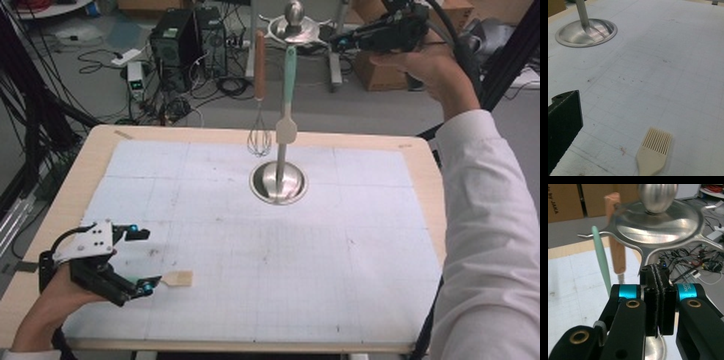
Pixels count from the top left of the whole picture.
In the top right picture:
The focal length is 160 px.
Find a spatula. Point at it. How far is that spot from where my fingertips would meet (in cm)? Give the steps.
Where the fingertips would meet: at (655, 98), depth ≈ 11.4 cm
Spatula: at (654, 151), depth ≈ 17.9 cm
Ahead = object depth - fingertip depth = 17.9 - 11.4 = 6.5 cm
Right of the fingertips ≈ 0.5 cm
Down from the fingertips ≈ 6.4 cm
Total distance = sqrt(ahead^2 + right^2 + down^2) = sqrt(6.5^2 + 0.5^2 + 6.4^2) = 9.1 cm
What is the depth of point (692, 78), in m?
0.276
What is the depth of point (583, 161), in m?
0.177
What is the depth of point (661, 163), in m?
0.171
